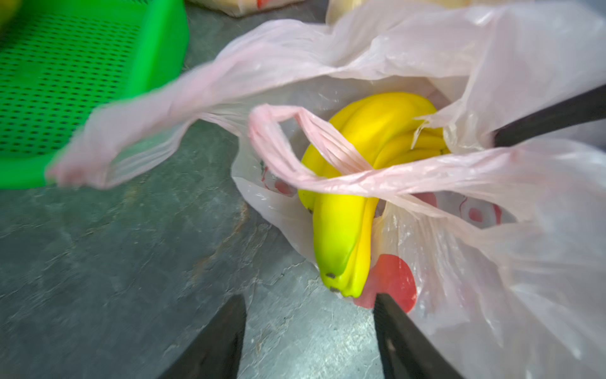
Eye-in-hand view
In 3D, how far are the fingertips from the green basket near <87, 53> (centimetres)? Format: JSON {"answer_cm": 35.1}
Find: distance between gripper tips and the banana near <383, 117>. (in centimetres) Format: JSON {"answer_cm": 11.9}
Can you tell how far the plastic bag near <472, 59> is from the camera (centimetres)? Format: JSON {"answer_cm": 11.1}
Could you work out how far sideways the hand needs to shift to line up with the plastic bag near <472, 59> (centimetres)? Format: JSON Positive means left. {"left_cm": -8.8}
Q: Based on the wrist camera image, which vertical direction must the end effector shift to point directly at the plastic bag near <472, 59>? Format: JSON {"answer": "up"}
